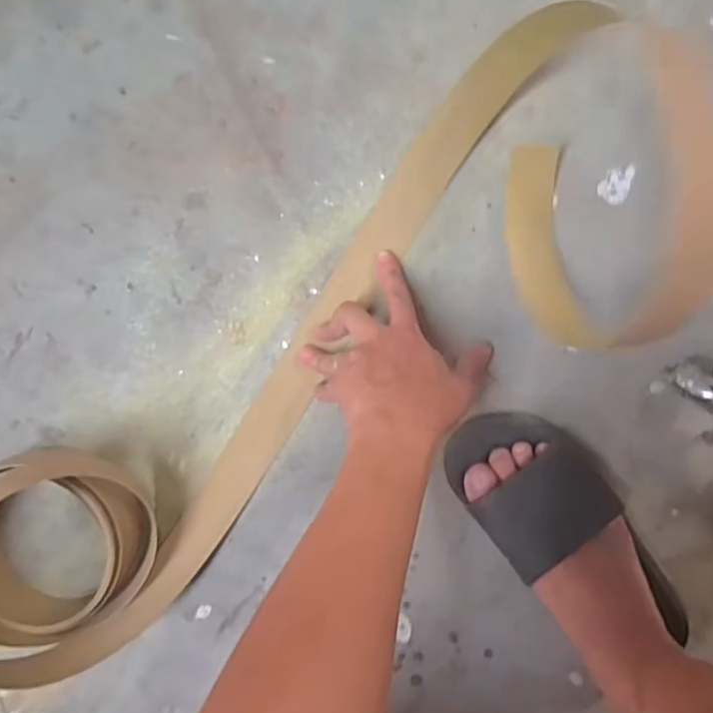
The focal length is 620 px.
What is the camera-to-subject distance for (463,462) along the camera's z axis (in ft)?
1.778

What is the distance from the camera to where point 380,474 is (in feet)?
1.300

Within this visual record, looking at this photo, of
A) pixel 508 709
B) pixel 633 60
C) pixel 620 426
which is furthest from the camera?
pixel 508 709

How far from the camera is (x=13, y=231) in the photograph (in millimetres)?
596

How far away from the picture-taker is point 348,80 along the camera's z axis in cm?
52.2

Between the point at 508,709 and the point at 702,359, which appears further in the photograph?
the point at 508,709

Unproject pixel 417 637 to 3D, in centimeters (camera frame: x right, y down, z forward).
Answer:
(5.9, 25.5, 59.8)

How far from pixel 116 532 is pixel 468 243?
398mm

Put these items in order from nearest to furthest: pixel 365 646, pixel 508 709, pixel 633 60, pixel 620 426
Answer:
pixel 365 646 → pixel 633 60 → pixel 620 426 → pixel 508 709

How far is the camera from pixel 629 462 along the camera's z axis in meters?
0.538

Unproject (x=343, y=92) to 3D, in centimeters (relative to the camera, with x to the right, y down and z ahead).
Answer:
(-1.1, -23.1, 52.6)

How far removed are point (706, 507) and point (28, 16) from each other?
0.741m

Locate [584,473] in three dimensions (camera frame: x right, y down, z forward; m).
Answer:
(0.195, 0.099, 0.525)

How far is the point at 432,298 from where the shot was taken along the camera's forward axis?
1.798 ft

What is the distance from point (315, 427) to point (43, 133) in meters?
0.357

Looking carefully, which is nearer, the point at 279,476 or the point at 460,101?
the point at 460,101

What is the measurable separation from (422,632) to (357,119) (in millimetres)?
467

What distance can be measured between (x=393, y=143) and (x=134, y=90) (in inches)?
9.44

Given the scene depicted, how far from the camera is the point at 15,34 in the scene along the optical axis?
561 millimetres

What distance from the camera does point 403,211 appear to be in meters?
0.540

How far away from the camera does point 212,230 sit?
0.568 m

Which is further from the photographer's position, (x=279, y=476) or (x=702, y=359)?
(x=279, y=476)

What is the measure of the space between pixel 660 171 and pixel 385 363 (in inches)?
11.33
